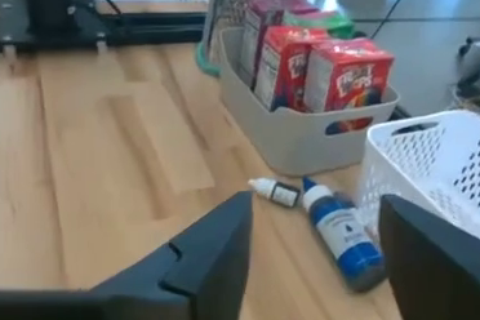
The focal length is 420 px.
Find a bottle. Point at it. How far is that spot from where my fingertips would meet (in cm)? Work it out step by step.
Where the fingertips would meet: at (325, 208), depth ~ 10.9 cm
Bottle: at (360, 262), depth ~ 31.1 cm
Forward = object depth - fingertip depth = 31.1 - 10.9 = 20.2 cm
Right of the fingertips ~ 4.6 cm
Down from the fingertips ~ 7.5 cm
Distance = sqrt(forward**2 + right**2 + down**2) = sqrt(20.2**2 + 4.6**2 + 7.5**2) = 22.0 cm
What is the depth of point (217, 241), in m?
0.07
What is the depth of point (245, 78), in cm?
49.0
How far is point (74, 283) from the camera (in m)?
0.29
